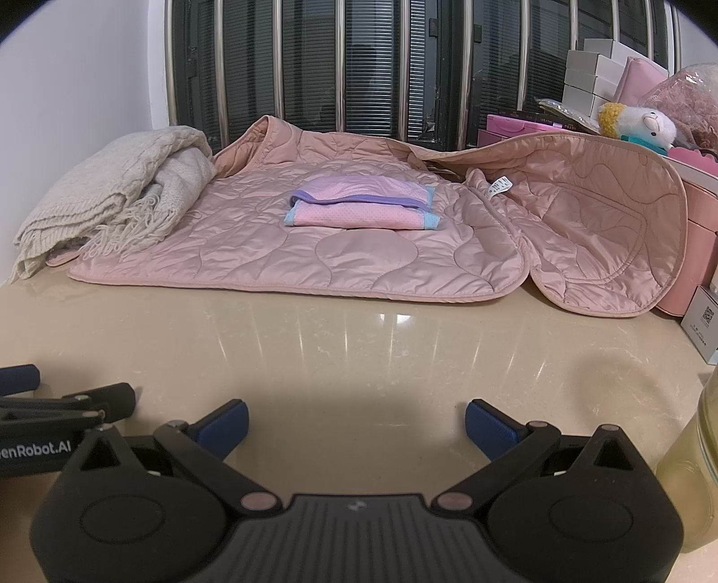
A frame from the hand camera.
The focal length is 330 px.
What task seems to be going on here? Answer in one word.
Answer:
Folding
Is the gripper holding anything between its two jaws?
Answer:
No, the space between the jaws is empty.
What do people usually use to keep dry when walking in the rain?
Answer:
An umbrella or raincoat
Tell me which of the spot at pixel <325, 111> and the folded cream knit blanket @ <102, 201> is more distant from the lens. Answer in JSON.
Answer:
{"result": "spot at pixel <325, 111>"}
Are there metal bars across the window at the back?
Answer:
Yes, upright metal bars run across the window.
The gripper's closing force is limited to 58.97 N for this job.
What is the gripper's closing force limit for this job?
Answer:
58.97 N
